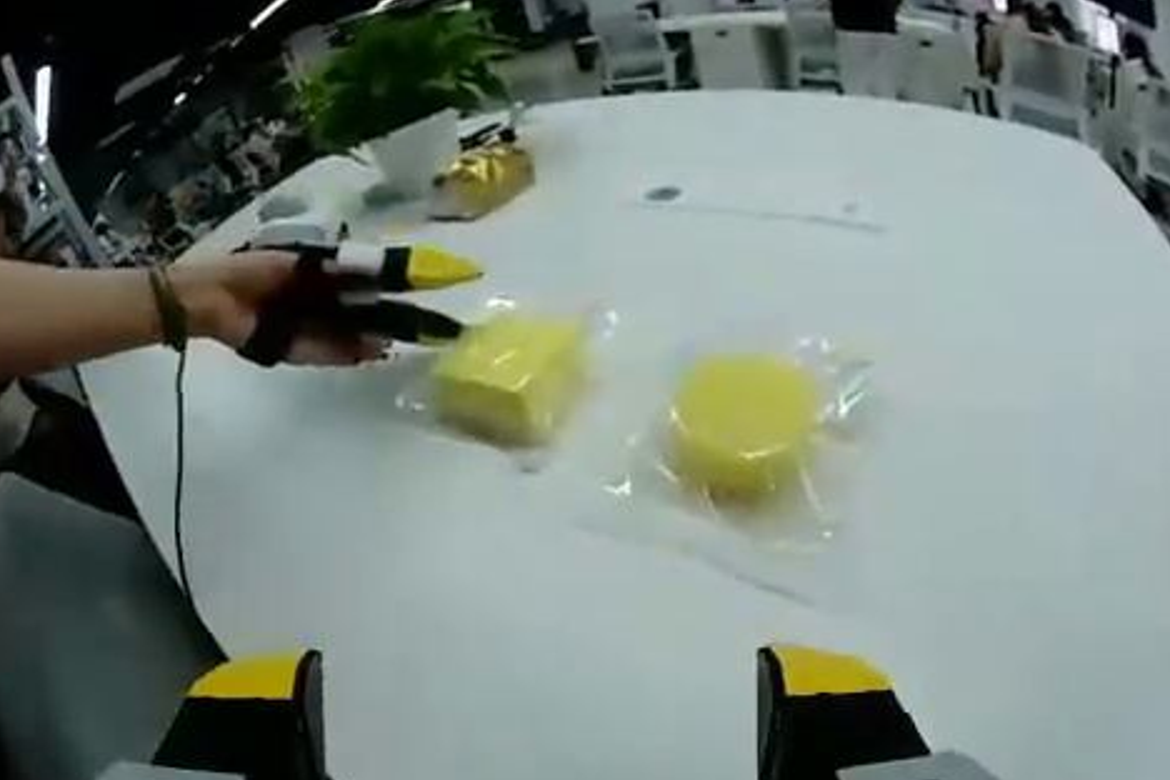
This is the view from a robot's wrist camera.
Width-wise, the square block at (511,376) comes in at 4 inches.
The square block at (511,376) sits 13 inches from the camera.
Straight-line distance, the square block at (511,376) to the round block at (746,423): 6 inches.
